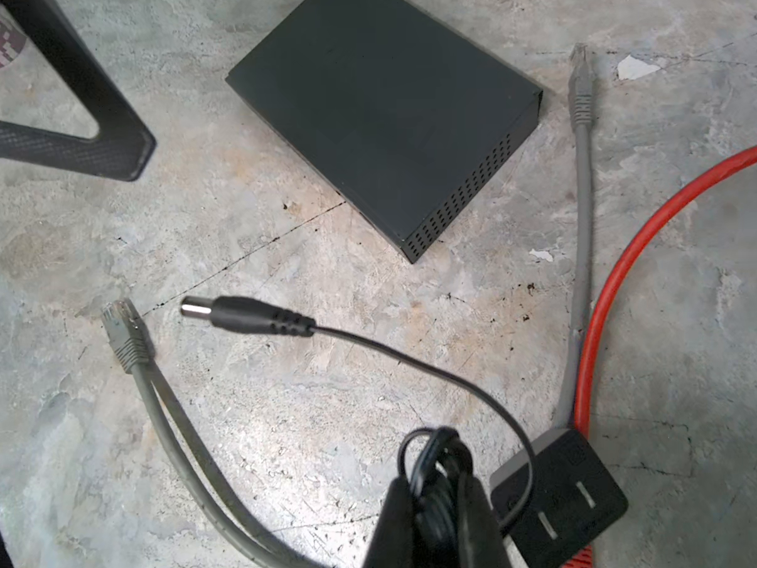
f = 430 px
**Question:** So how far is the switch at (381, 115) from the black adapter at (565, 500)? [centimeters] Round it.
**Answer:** roughly 18 cm

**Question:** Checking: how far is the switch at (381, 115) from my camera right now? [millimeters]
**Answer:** roughly 223 mm

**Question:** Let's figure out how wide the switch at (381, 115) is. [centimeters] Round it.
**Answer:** roughly 10 cm

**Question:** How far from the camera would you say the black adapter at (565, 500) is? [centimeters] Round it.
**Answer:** roughly 13 cm

